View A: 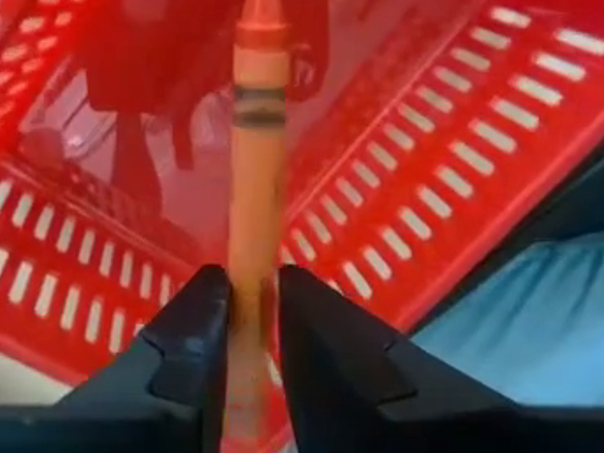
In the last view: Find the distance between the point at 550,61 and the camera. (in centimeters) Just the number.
14.5
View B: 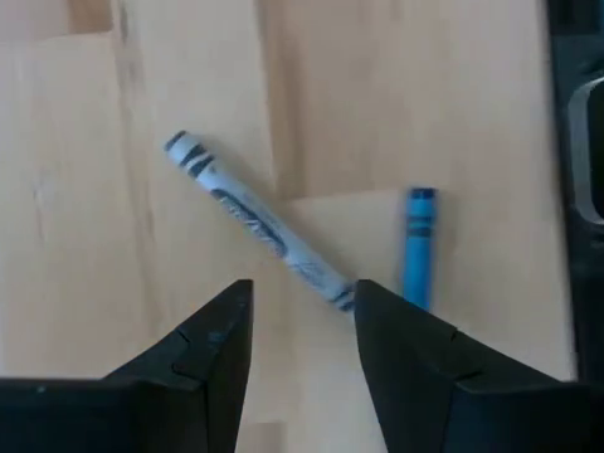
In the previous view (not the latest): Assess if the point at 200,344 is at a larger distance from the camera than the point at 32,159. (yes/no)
no
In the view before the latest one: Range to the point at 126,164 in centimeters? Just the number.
16.4
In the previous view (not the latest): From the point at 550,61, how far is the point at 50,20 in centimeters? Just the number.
11.8
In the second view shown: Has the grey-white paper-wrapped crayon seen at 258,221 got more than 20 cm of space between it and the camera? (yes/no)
no
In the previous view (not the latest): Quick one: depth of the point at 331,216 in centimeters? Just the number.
17.4
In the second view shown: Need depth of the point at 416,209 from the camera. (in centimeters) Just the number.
12.8
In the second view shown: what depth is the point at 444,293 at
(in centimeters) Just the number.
13.8
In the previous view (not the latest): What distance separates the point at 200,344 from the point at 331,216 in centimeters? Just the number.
10.6
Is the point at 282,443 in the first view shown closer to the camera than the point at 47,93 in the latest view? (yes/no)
no
